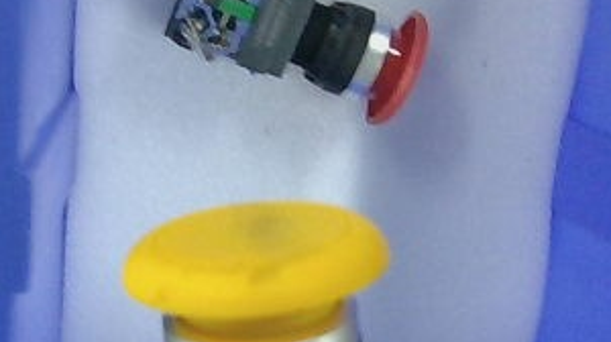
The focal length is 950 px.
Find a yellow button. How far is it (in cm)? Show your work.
Position in the image: (249, 271)
Edges: (125, 273), (381, 273)
Size in the image = 381 - 125 = 256 px
Actual size ≈ 4.1 cm
Depth = focal length × actual size / size in the image = 950 × 4.1 / 256 = 15.2 cm
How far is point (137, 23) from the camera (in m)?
0.313
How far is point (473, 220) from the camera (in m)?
0.334
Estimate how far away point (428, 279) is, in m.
0.338
